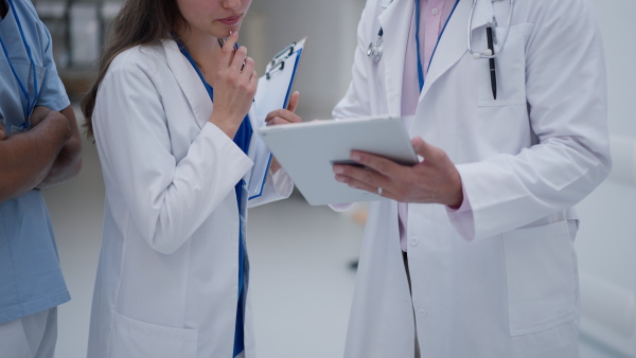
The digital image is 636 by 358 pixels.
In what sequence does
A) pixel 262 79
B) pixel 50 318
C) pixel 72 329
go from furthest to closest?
1. pixel 72 329
2. pixel 262 79
3. pixel 50 318

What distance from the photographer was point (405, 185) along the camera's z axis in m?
1.09

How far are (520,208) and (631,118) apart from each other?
1.30m

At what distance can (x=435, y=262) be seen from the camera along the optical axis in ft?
4.31

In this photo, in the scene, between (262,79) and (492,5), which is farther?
(262,79)

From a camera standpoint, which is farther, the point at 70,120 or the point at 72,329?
the point at 72,329

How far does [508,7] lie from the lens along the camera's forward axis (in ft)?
4.22

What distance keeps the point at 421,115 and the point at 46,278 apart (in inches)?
33.2

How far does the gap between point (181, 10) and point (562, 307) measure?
1.01 m

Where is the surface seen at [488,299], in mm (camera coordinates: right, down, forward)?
(350, 248, 1294)

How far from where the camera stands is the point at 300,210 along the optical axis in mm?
3170

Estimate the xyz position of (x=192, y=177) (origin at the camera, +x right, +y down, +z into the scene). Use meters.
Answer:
(-0.24, 0.00, 1.21)

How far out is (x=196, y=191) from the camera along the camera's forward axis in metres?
1.19

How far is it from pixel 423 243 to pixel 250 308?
433 mm

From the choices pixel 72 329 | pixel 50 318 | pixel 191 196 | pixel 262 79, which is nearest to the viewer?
pixel 191 196

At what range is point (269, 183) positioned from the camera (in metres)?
1.59

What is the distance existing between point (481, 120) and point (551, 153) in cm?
15

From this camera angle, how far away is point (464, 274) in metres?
1.30

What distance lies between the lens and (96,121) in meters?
1.29

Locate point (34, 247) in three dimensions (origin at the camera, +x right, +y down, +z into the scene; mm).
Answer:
(-572, 138, 1268)

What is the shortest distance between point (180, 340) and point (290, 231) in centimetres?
183

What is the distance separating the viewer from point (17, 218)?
125cm
